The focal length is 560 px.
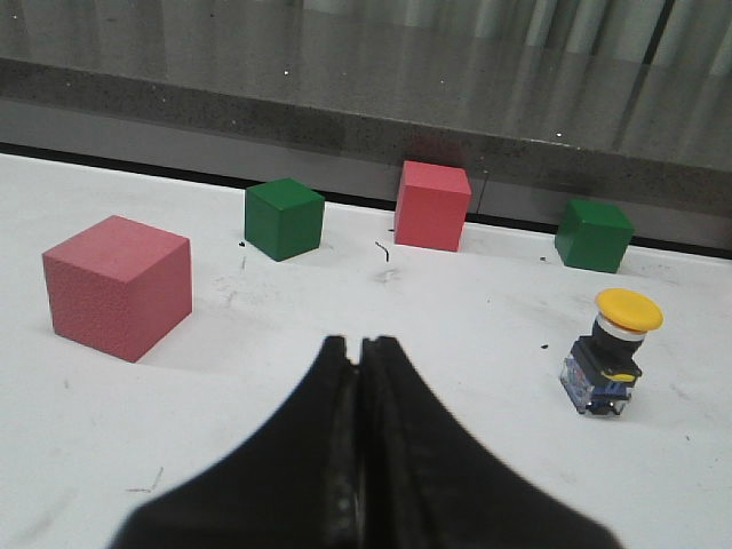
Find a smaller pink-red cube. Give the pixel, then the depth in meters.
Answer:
(434, 205), 0.495 meters

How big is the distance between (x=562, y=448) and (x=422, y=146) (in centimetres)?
30.9

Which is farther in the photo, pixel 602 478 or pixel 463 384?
pixel 463 384

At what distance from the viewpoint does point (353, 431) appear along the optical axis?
0.330 feet

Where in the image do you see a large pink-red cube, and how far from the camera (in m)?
[118, 285], 0.313 m

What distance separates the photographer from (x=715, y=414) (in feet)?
1.226

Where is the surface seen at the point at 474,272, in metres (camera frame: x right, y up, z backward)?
(0.094, -0.021, -0.490)

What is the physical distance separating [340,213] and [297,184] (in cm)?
8.3

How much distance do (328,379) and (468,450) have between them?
33 millimetres

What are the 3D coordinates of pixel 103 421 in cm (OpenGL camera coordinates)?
(-13.9, -9.1, -29.9)

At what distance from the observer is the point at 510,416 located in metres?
0.345

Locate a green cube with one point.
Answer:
(594, 235)

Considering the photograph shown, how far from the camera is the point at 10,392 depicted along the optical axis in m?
0.306

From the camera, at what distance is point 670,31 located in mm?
1072

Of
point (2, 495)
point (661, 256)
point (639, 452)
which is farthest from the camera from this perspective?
point (661, 256)

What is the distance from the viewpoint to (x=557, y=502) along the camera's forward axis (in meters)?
0.063

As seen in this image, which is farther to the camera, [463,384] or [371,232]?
[371,232]

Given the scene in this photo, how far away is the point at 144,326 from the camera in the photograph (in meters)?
0.337

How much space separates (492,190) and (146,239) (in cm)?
34.2

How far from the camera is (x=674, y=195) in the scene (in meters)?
0.553
